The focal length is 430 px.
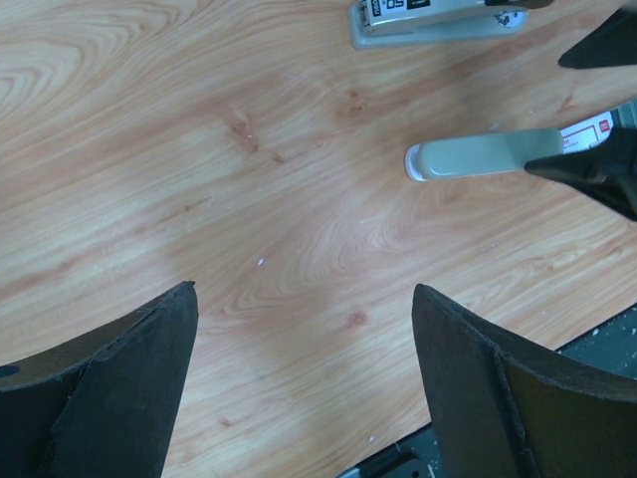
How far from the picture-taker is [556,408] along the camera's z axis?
65 millimetres

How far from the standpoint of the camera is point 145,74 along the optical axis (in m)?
0.30

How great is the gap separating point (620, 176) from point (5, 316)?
37.6 cm

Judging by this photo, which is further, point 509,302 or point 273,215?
point 509,302

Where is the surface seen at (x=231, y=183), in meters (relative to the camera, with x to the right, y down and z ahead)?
(-0.065, -0.041, 0.319)

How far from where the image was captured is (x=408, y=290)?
1.181ft

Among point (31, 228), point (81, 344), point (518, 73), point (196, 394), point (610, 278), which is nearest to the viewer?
point (81, 344)

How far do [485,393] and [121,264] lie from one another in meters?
0.28

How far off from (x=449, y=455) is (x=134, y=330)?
84 mm

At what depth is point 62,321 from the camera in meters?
0.30

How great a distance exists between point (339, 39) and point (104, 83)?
0.574ft

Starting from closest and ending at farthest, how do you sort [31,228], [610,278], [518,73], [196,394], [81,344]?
1. [81,344]
2. [31,228]
3. [196,394]
4. [518,73]
5. [610,278]

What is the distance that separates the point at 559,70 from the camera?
377 mm

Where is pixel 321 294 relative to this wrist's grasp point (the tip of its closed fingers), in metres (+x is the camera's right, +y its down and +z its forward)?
(0.008, 0.025, 0.193)

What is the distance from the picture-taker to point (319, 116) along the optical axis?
0.33 meters

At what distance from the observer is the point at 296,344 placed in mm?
340

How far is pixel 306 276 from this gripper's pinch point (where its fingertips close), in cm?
18.9

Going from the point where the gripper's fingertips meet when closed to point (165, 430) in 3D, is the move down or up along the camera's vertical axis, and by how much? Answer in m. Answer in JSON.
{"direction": "down", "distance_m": 0.033}

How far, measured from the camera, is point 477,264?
37.3cm

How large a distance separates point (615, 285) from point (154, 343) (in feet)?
1.45

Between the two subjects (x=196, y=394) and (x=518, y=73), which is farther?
(x=518, y=73)

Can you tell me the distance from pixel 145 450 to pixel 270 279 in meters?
0.23

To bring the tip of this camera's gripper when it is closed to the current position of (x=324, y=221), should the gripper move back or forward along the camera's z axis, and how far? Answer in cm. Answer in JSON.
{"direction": "forward", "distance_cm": 18.9}

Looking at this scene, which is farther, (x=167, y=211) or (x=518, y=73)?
(x=518, y=73)

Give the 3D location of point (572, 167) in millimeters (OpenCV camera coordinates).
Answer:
(146, -41, 250)

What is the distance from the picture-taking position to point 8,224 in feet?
0.94

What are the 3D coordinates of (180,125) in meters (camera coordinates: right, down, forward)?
(-0.100, -0.082, 0.308)
